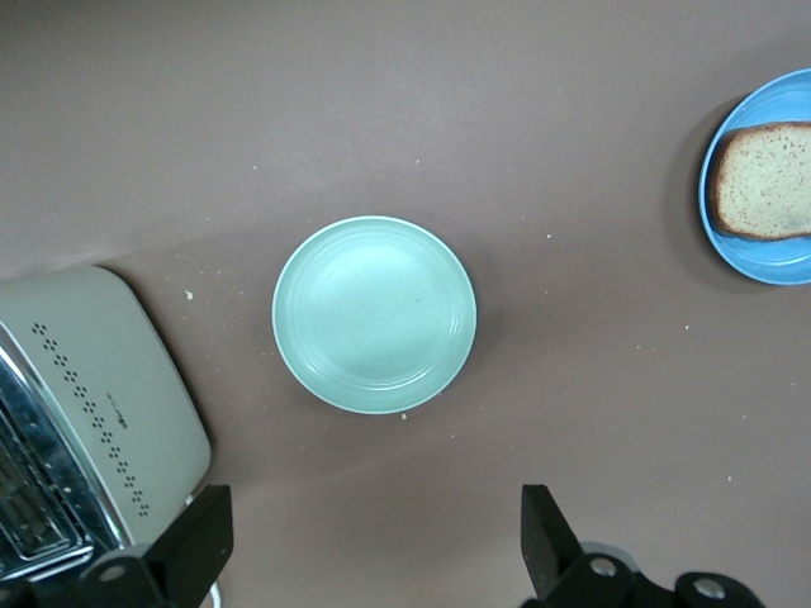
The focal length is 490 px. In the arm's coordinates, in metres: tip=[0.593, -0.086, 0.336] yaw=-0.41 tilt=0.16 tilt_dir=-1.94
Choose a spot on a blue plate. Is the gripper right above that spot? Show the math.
Blue plate: at (375, 303)
Spot straight below the gripper: (396, 289)
Gap right in the picture ≈ -0.020 m
Gap up in the picture ≈ -0.013 m
Picture right, in the arm's axes = (cos(yaw), sin(yaw)) = (cos(-0.41), sin(-0.41)) = (0.917, -0.399)
Picture up, in the arm's axes = (-sin(yaw), cos(yaw)) = (0.399, 0.917)
Move = gap right × picture right + gap up × picture up = -0.020 × (0.917, -0.399) + (-0.013) × (0.399, 0.917) = (-0.024, -0.004) m
New position = tip + move = (0.593, -0.086) + (-0.024, -0.004) = (0.569, -0.090) m
Length of the move = √((-0.024)² + (-0.004)²) = 0.024 m
Lined up (within 0.02 m)? 0.024 ≥ 0.02, so no
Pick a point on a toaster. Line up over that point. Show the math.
Toaster: at (105, 450)
Spot straight below the gripper: (396, 289)
Gap right in the picture ≈ -0.215 m
Gap up in the picture ≈ -0.085 m
Picture right, in the arm's axes = (cos(yaw), sin(yaw)) = (cos(-0.41), sin(-0.41)) = (0.917, -0.399)
Picture up, in the arm's axes = (-sin(yaw), cos(yaw)) = (0.399, 0.917)
Move = gap right × picture right + gap up × picture up = -0.215 × (0.917, -0.399) + (-0.085) × (0.399, 0.917) = (-0.231, 0.008) m
New position = tip + move = (0.593, -0.086) + (-0.231, 0.008) = (0.362, -0.078) m
Length of the move = √((-0.231)² + 0.008²) = 0.231 m
Already lined up (within 0.02 m)? 0.231 ≥ 0.02, so no
